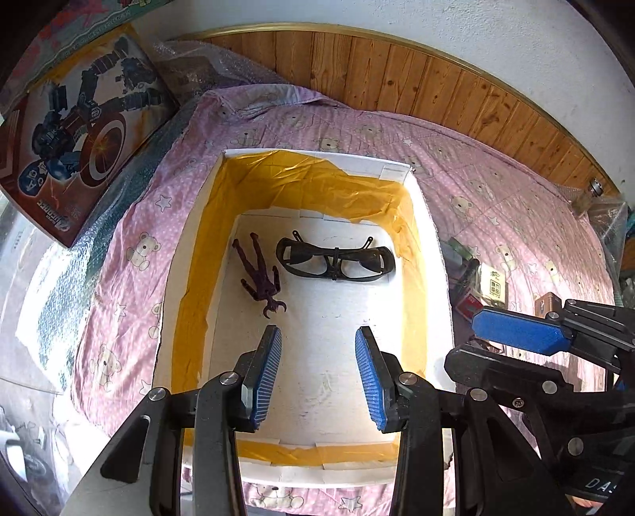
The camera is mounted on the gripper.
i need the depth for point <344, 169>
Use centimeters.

26.8

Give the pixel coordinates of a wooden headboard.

<437, 83>

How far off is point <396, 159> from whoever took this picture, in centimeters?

44.6

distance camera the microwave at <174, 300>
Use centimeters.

can't see any microwave

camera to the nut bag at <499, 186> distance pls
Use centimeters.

not found

